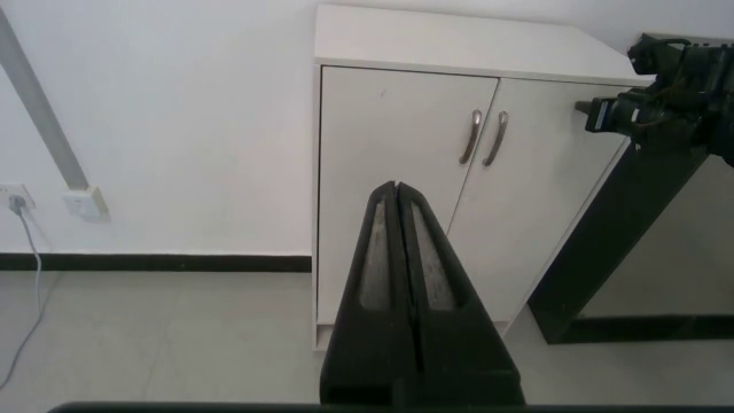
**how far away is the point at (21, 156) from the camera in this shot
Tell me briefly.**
Estimated at 83.6 centimetres.

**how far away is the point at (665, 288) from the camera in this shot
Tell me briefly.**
Estimated at 91.4 centimetres.

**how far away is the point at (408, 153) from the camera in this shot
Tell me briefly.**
Estimated at 56.6 centimetres.

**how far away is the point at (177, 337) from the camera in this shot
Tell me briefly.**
Estimated at 96.3 centimetres.

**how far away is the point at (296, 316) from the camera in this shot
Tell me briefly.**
Estimated at 103.7 centimetres.

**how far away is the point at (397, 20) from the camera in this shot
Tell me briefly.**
Estimated at 62.8 centimetres.

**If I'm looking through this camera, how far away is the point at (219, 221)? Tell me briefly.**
About 99.8 centimetres.

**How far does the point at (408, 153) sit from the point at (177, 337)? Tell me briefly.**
My estimate is 79.4 centimetres.

